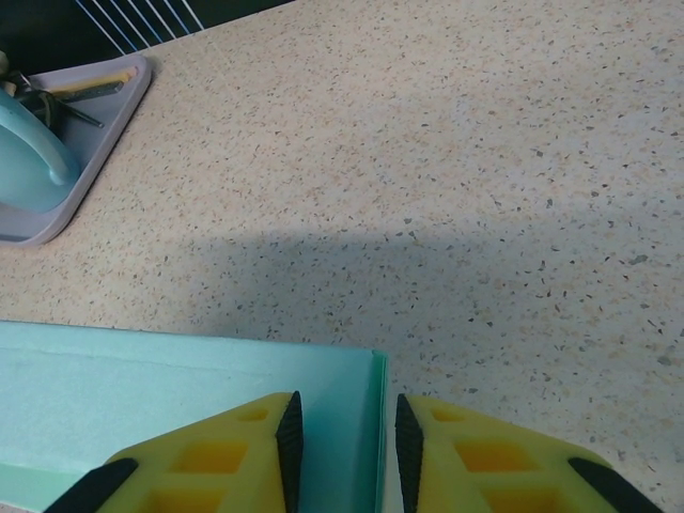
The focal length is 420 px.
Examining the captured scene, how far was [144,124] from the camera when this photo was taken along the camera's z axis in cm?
38.2

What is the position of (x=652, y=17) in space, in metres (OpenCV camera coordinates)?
(0.175, -0.138, 0.235)

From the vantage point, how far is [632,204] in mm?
193

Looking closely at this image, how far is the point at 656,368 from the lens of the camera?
0.529 feet

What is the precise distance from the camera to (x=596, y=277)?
0.18 meters

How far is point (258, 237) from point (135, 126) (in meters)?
0.21

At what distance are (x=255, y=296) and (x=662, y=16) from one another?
0.28m

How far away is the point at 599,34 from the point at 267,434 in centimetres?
28.8

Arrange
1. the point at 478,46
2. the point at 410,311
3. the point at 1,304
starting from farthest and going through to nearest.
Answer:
the point at 1,304 > the point at 478,46 > the point at 410,311

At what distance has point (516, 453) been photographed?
67mm

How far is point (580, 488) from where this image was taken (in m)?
0.06

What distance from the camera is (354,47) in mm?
322

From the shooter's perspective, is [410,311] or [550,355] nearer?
[550,355]

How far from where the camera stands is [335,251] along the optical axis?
241 mm

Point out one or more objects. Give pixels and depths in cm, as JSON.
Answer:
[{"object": "paper box", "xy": [192, 395], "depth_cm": 10.5}, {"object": "purple tray", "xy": [80, 150], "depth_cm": 39.6}]

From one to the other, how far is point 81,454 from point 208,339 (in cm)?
4.0

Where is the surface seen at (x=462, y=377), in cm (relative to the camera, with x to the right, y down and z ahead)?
(5.3, 5.2, 18.6)

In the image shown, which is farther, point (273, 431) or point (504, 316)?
point (504, 316)
